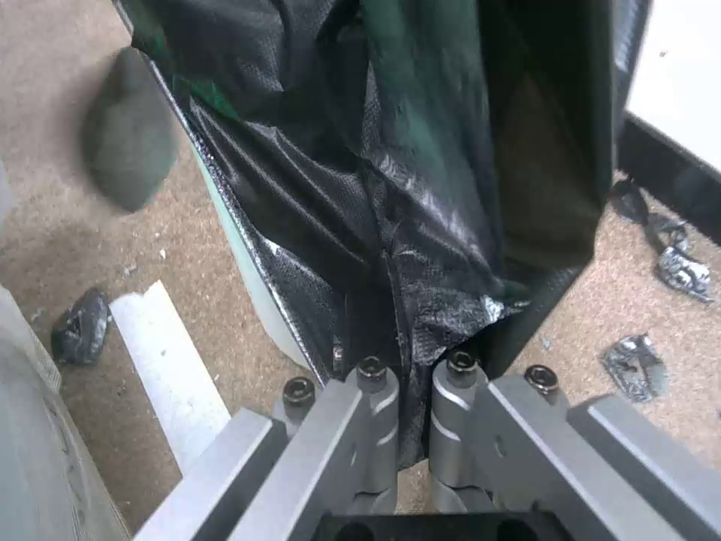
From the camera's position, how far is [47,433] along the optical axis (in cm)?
23.4

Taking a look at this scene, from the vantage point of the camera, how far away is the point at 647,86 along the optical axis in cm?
44.5

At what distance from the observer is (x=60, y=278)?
1.285 feet

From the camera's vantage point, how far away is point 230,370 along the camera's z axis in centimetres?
36.0

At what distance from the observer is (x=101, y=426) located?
0.33 metres

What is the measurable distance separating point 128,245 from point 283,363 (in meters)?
0.22

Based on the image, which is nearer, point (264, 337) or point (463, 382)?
point (463, 382)

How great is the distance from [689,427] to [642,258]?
153mm

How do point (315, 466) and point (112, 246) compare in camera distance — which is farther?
point (112, 246)

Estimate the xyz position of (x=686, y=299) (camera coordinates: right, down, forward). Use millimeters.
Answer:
(370, 24, 408)

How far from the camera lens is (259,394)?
13.85 inches

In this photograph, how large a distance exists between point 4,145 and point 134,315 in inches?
11.57

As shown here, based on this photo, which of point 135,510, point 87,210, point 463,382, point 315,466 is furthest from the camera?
point 87,210

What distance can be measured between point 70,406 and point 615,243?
1.995 feet

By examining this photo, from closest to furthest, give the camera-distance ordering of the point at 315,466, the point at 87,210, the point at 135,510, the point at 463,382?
the point at 315,466, the point at 463,382, the point at 135,510, the point at 87,210

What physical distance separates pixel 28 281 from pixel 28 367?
168mm

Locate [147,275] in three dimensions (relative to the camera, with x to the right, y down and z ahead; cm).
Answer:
(-23.7, 0.3, 39.9)

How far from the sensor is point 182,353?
36.5 cm

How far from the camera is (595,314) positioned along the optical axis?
397 mm

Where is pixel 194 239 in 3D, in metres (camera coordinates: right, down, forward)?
(-0.195, -0.028, 0.420)

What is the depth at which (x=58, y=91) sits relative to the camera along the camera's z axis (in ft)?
1.69

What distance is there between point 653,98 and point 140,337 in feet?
2.08

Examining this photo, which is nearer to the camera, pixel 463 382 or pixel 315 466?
pixel 315 466
